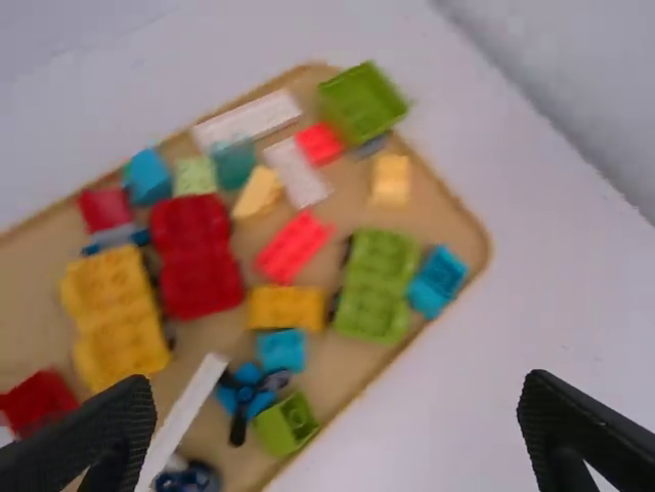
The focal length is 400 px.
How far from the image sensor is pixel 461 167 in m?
0.41

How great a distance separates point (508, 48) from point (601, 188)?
191 mm

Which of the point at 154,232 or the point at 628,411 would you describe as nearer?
the point at 154,232

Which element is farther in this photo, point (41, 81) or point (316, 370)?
point (41, 81)

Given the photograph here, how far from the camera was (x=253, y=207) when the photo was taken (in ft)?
1.06

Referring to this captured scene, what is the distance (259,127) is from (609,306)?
385 millimetres

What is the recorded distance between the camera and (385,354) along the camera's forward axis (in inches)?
13.17

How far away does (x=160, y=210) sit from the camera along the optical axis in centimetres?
30.9

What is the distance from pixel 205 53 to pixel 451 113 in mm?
265

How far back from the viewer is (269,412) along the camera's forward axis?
0.28 m

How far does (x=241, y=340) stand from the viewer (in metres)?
0.31

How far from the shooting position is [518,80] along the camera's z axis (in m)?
0.47

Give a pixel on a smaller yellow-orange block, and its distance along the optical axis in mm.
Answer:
(285,309), 310 mm

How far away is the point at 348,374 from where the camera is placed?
32.3 centimetres

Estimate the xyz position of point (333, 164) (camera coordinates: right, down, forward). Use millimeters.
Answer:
(-3, -81, 382)

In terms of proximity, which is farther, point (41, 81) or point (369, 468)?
point (41, 81)

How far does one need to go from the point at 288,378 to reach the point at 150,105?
277mm

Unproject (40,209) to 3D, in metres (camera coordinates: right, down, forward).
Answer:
(-0.235, -0.032, 0.314)
